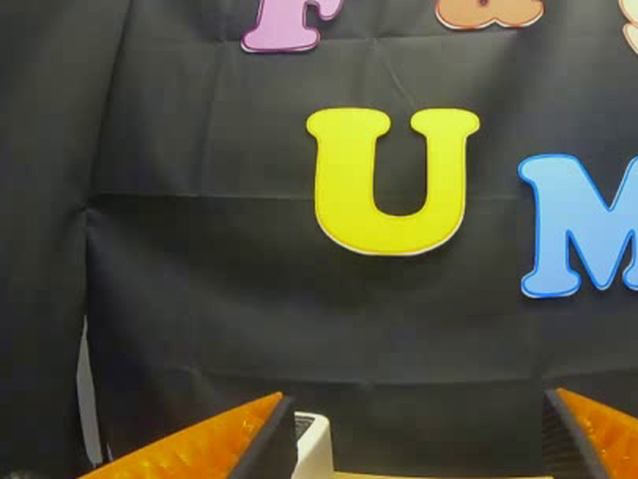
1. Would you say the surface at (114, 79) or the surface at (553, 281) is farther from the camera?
The surface at (114, 79).
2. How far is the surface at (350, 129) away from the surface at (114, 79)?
55.4 cm.
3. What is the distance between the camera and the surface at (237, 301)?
91.9 cm.
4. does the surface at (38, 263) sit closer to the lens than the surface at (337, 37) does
Yes.
